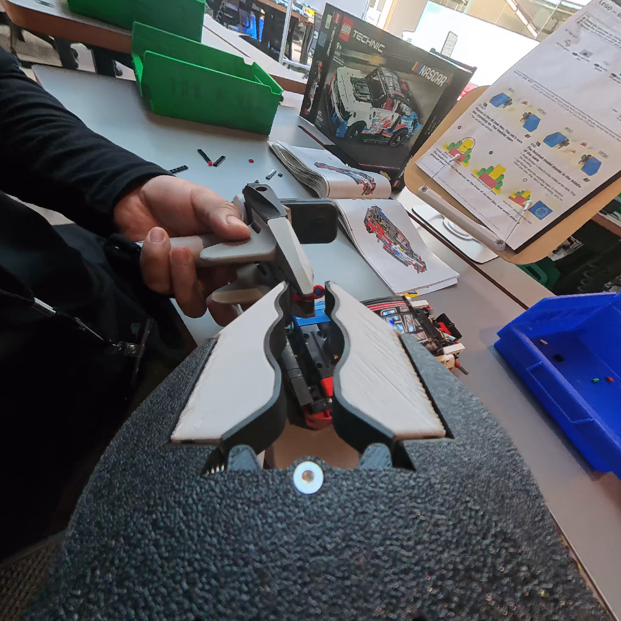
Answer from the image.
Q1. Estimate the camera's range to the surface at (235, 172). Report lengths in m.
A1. 0.510 metres.

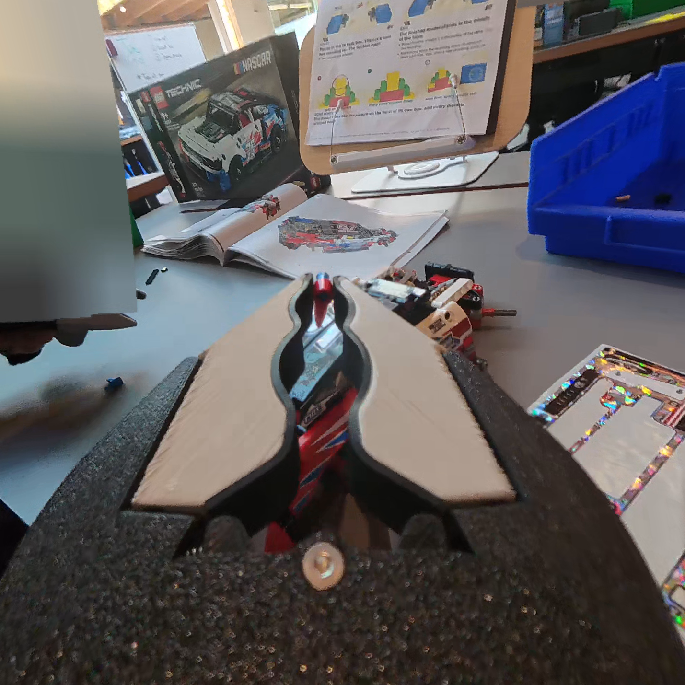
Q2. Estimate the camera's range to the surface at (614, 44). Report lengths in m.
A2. 1.296 metres.

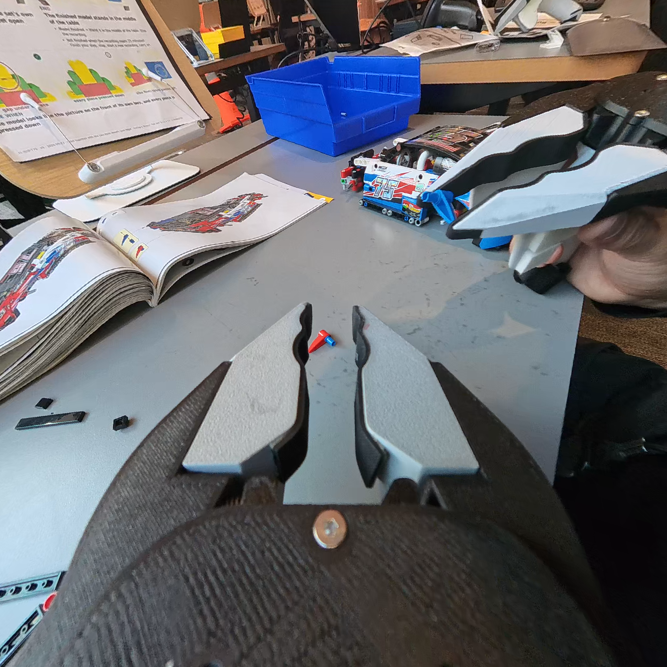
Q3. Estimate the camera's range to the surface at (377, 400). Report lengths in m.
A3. 0.080 metres.

